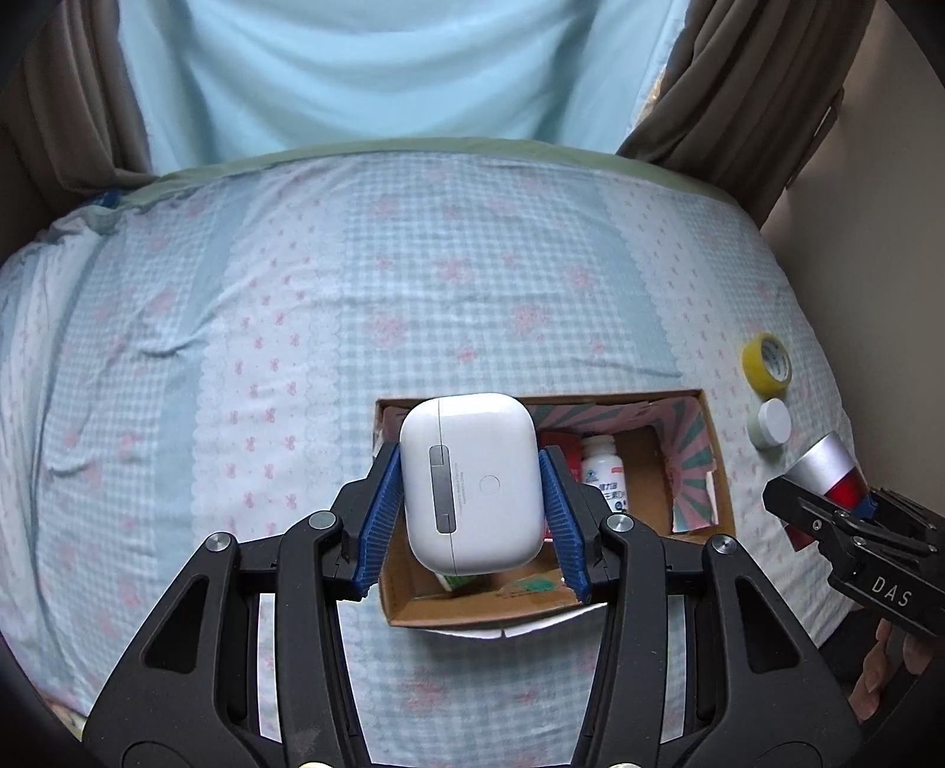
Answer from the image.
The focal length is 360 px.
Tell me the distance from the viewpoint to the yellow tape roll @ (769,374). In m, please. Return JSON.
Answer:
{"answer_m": 0.409}
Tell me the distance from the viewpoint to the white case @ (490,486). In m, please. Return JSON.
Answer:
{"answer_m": 0.097}
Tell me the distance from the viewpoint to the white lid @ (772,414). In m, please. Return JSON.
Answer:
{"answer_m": 0.378}
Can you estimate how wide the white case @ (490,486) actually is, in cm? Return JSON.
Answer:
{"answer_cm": 4.0}
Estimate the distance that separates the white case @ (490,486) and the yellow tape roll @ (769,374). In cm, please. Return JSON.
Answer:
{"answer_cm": 53.6}
